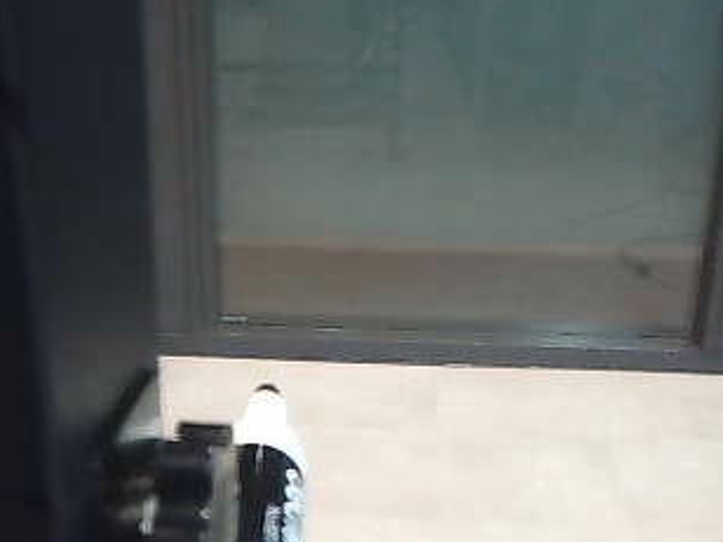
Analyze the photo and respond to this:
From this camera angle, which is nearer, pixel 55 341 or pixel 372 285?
pixel 55 341

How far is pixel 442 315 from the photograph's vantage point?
2.238 meters

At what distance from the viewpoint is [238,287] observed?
2.239 metres

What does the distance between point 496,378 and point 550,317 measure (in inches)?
6.63

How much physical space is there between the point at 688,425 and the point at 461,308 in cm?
50.0

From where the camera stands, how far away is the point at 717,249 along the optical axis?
2142 mm

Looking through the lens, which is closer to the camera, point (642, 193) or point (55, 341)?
point (55, 341)

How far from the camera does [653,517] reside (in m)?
1.757

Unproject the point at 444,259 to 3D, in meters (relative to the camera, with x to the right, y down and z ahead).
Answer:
(0.170, -0.023, 2.201)

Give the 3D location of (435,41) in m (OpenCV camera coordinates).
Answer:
(0.138, -0.432, 2.062)

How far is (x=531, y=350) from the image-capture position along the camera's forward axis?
2.219m

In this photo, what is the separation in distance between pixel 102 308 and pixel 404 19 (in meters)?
2.015

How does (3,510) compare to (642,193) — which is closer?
(3,510)

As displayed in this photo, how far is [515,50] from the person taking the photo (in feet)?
6.774

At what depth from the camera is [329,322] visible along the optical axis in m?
2.254

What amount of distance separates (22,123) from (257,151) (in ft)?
6.861

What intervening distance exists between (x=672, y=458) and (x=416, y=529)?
0.533 m

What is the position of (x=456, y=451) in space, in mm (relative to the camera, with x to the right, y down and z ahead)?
(174, 330, 1939)

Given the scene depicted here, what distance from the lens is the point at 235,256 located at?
7.282 feet

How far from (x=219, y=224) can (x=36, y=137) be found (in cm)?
213.7

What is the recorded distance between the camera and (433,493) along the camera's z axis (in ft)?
5.901
